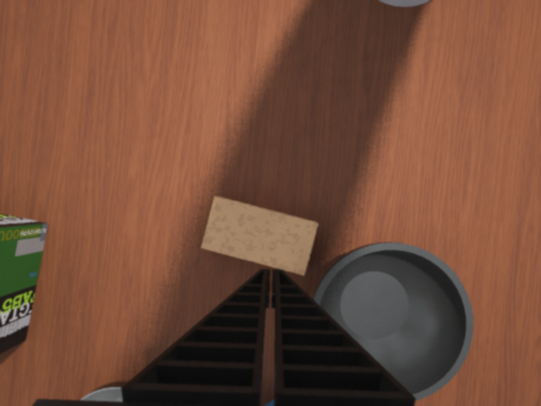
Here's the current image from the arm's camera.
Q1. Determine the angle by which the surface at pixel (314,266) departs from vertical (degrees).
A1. 90

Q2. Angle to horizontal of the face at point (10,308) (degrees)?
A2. 90

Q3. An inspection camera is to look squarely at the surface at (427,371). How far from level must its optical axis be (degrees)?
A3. 15

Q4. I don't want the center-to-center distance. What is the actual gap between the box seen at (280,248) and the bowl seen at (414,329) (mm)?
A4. 12

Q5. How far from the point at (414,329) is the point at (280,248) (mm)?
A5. 126

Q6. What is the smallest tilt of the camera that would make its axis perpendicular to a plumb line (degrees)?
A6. 89

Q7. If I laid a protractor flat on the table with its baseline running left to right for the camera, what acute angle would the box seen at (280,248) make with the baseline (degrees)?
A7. 15

